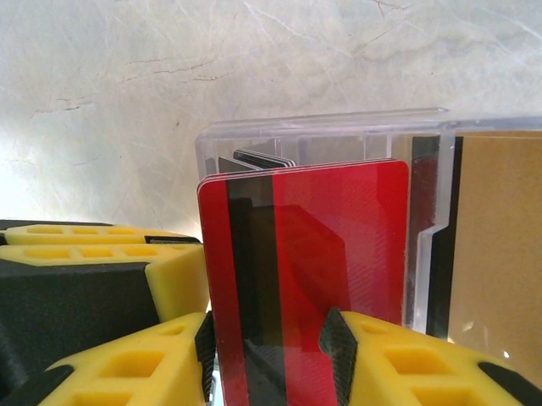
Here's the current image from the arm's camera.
<question>If the image is turned a quarter turn clockwise, does the red card at x=339, y=246 end up higher or lower than the tan card at x=499, y=254?</question>
<answer>higher</answer>
<question>If I stand where the camera is, which way do I move my hand to go from the red card at x=339, y=246 to the tan card at x=499, y=254, left or right?</question>
<answer>right</answer>
